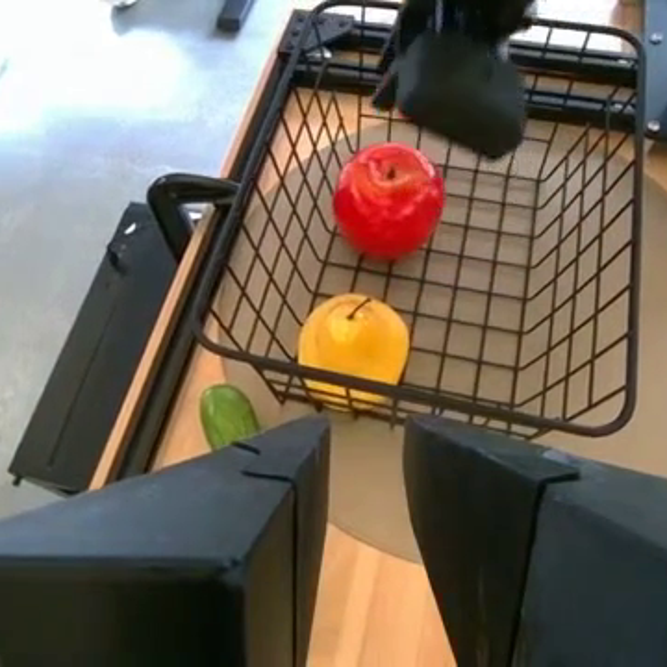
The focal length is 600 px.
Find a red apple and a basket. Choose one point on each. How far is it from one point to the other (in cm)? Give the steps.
Red apple: pixel (390, 193), depth ≈ 42.9 cm
Basket: pixel (514, 295), depth ≈ 45.0 cm
Gap across the image ≈ 11.9 cm
Depth gap = 45.0 - 42.9 = 2.1 cm
Total distance = √(gap across the image² + depth gap²) = √(11.9² + 2.1²) = 12.1 cm
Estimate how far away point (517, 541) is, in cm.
6.8
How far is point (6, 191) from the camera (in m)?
1.626
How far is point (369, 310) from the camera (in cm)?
38.7
